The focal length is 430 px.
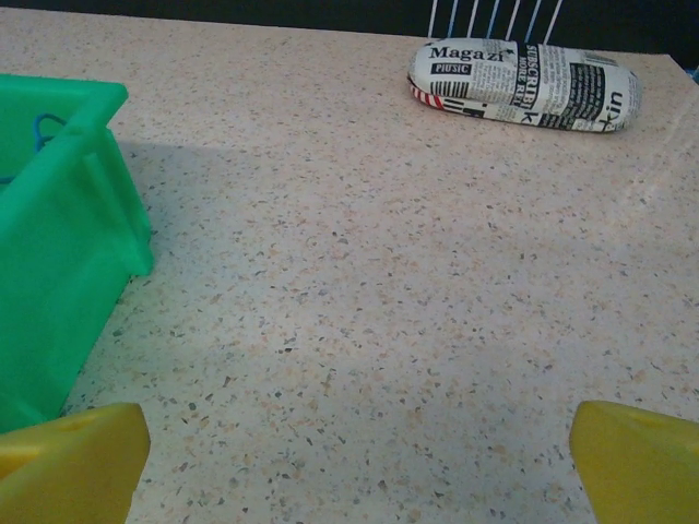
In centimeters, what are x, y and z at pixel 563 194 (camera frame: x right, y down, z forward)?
(13.0, -4.4, 26.0)

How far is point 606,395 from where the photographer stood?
175 mm

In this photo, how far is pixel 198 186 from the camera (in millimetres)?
250

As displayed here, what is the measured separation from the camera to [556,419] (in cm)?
16.8

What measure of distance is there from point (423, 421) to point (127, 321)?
0.134 metres

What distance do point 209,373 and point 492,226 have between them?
0.542ft

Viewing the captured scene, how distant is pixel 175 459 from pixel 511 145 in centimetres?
27.0

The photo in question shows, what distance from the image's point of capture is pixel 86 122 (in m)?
0.151

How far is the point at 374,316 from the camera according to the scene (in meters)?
0.196

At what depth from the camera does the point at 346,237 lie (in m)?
0.228

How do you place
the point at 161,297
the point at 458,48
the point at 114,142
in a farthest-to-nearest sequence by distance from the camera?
the point at 458,48
the point at 161,297
the point at 114,142

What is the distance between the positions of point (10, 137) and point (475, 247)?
22.1 cm

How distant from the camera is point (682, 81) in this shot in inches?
14.57

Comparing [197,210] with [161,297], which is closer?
[161,297]

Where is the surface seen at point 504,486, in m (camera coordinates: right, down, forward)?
(0.054, 0.078, 0.151)

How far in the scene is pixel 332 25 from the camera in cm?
40.5

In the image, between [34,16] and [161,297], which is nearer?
[161,297]

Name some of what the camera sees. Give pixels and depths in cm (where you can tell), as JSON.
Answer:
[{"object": "blue strand", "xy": [37, 121]}, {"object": "green bin", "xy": [66, 240], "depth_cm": 14.5}, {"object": "newspaper-print case", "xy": [524, 84], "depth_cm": 28.8}]
